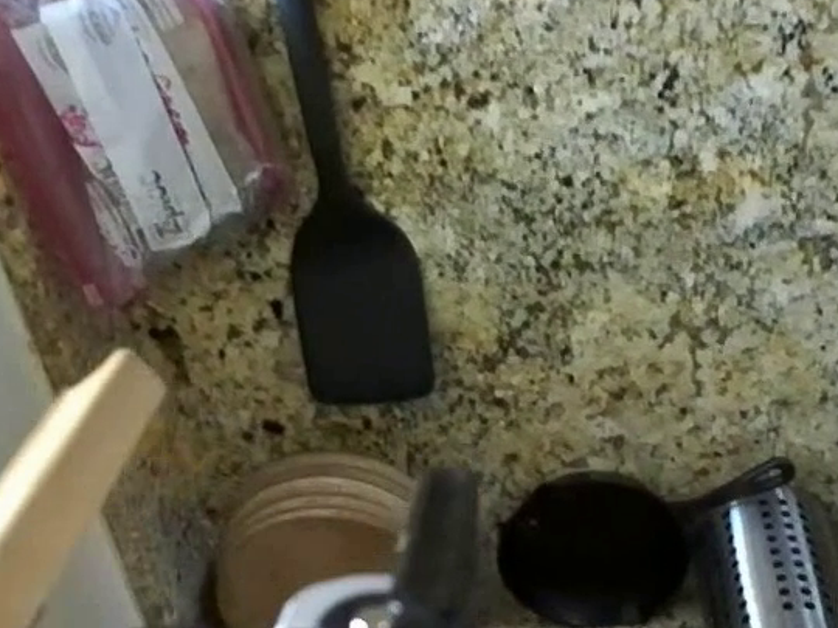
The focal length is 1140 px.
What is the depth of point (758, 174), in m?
0.79
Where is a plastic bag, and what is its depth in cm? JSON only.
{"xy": [98, 50], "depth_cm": 65.8}
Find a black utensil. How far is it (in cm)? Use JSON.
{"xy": [588, 541], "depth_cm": 93.2}
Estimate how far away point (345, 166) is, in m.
0.78
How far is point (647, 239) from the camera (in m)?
0.82
